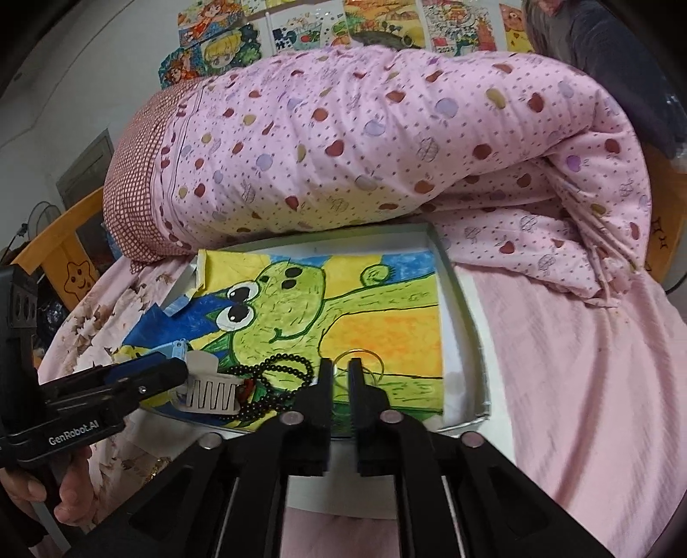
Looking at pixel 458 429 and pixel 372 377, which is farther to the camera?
pixel 372 377

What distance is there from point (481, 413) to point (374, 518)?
4.00 inches

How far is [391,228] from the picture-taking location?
322mm

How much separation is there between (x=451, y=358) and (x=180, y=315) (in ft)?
1.094

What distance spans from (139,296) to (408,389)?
1.580ft

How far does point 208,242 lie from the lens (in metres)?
0.364

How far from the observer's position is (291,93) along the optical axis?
238 mm

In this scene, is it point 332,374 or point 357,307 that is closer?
point 332,374

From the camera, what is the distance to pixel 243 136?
258mm

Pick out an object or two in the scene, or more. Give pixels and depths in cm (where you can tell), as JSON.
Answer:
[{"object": "thin hoop", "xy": [361, 359]}, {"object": "clip", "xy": [213, 389], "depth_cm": 18.0}]

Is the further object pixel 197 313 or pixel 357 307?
pixel 197 313

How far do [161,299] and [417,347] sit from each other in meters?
0.397

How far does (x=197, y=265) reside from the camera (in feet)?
1.157

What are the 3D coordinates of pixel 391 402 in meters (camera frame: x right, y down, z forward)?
(0.040, 0.079, 0.188)

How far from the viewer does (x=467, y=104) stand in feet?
0.506

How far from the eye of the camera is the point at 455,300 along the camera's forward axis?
23.1 cm

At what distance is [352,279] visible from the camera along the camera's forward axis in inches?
12.14

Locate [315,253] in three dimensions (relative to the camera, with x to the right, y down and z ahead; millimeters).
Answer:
(-32, -61, 352)
